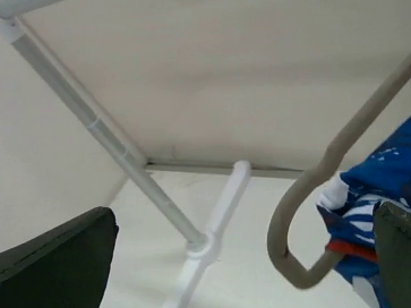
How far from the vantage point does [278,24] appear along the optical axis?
1.915ft

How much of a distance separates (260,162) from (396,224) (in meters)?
0.73

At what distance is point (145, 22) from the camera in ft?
2.38

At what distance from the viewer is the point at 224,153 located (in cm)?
89.3

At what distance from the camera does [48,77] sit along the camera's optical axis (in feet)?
1.76

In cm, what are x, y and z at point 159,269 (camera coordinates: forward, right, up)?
(81.6, -8.1, -20.8)

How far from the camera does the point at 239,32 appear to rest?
633 millimetres

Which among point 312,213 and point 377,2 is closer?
point 377,2

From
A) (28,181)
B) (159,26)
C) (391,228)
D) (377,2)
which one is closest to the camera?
(391,228)

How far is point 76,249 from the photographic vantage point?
0.12 meters

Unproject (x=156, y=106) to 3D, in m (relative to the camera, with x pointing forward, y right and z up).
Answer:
(0.893, -0.093, 0.094)

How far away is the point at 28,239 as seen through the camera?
0.91 metres

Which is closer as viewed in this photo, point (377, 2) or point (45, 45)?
point (377, 2)

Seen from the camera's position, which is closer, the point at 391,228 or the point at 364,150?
the point at 391,228

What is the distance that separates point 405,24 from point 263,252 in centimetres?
40.7

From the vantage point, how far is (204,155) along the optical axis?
94.1 cm

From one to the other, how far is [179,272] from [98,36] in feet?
1.44

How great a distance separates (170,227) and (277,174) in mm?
232

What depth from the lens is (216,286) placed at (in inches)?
28.31

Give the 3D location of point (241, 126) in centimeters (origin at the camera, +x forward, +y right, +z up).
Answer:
(79.8, 6.6, 4.9)

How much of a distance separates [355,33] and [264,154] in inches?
13.30

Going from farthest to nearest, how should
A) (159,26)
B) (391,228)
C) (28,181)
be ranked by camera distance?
(28,181) > (159,26) > (391,228)
